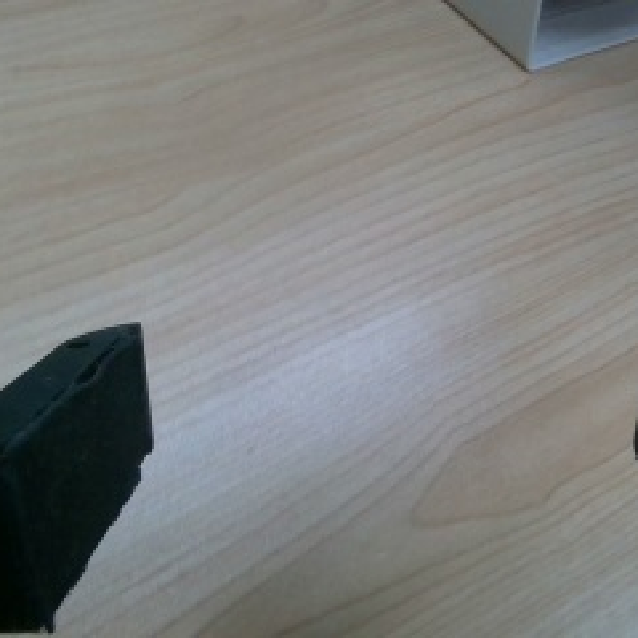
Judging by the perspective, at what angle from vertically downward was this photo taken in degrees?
33

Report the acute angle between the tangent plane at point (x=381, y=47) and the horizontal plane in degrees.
0

